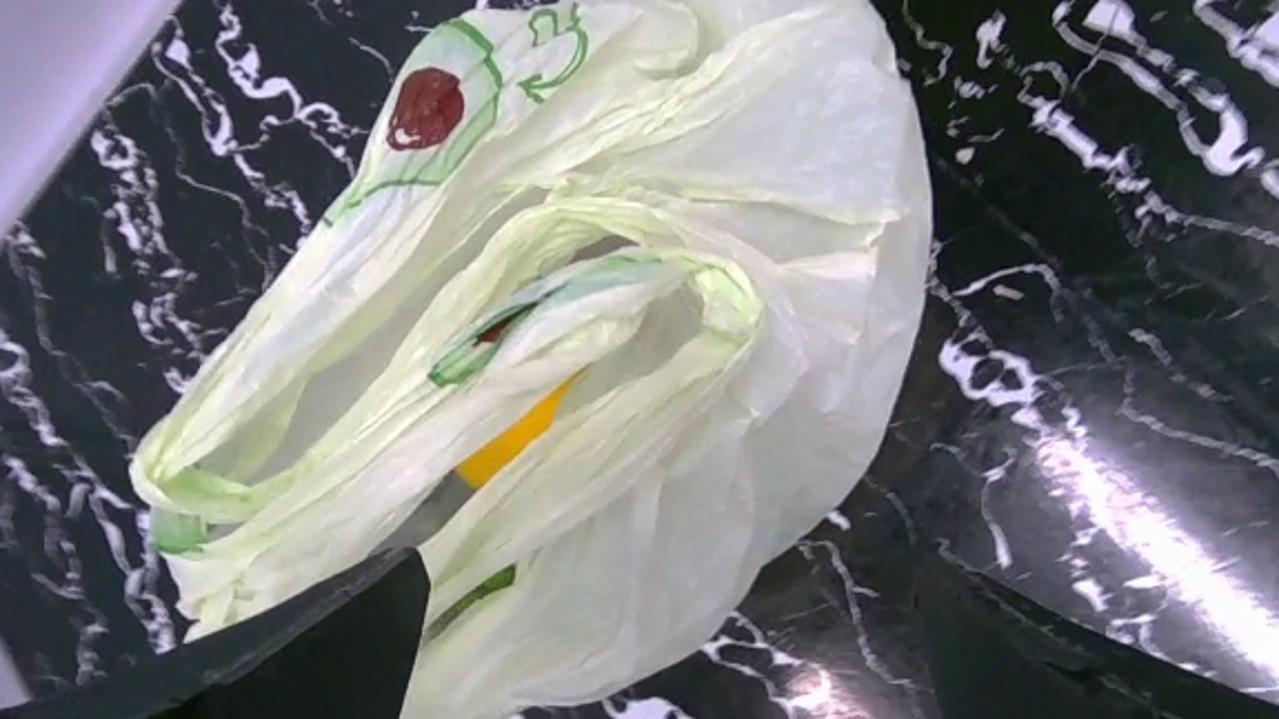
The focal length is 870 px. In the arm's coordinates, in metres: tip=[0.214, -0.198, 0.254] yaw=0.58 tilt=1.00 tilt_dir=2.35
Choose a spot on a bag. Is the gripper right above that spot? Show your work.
Bag: at (607, 291)
Spot straight below the gripper: (839, 556)
Gap right in the picture ≈ -0.023 m
Gap up in the picture ≈ 0.058 m
Picture right, in the arm's axes = (cos(yaw), sin(yaw)) = (cos(0.58), sin(0.58)) = (0.836, 0.548)
Picture up, in the arm's axes = (-sin(yaw), cos(yaw)) = (-0.548, 0.836)
Move = gap right × picture right + gap up × picture up = -0.023 × (0.836, 0.548) + 0.058 × (-0.548, 0.836) = (-0.051, 0.036) m
New position = tip + move = (0.214, -0.198) + (-0.051, 0.036) = (0.163, -0.162) m
Distance to move = √((-0.051)² + 0.036²) = 0.062 m
Lined up (within 0.02 m)? 0.062 ≥ 0.02, so no
